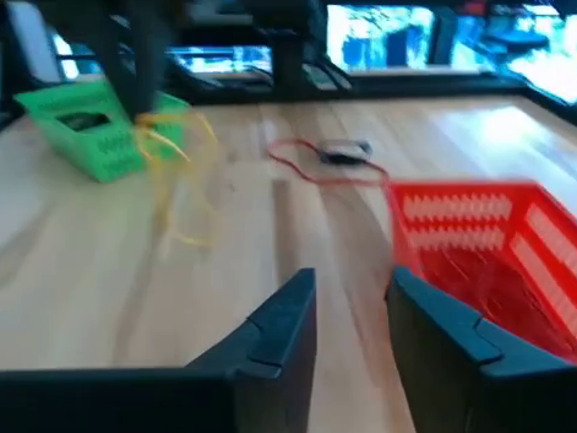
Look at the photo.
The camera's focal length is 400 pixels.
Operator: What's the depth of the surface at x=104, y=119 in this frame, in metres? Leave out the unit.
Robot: 0.432
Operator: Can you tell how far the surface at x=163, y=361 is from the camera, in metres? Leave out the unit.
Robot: 0.228
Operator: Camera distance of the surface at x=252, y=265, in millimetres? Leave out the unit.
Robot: 292
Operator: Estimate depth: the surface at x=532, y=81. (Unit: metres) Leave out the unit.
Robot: 0.606
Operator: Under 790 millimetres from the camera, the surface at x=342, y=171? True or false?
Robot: true
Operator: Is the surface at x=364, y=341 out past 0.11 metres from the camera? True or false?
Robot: true
